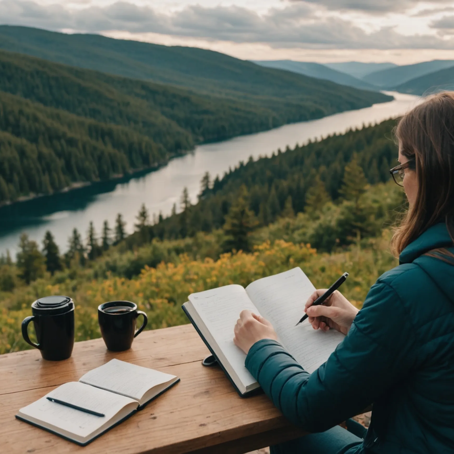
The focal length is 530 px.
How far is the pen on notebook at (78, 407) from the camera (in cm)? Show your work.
Edges: (45, 397), (104, 416)
True size ≈ 17.5 cm
Size in pixels = √((104 - 45)² + (416 - 397)²) = 62 px
Depth = focal length × true size / size in pixels = 530 × 17.5 / 62 = 149.6 cm
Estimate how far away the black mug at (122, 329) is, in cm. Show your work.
Edges: (122, 300), (122, 351)
True size ≈ 18.2 cm
Size in pixels = 351 - 300 = 51 px
Depth = focal length × true size / size in pixels = 530 × 18.2 / 51 = 189.1 cm
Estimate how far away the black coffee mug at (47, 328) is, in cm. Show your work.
Edges: (48, 296), (48, 360)
True size ≈ 21.8 cm
Size in pixels = 360 - 296 = 64 px
Depth = focal length × true size / size in pixels = 530 × 21.8 / 64 = 180.5 cm
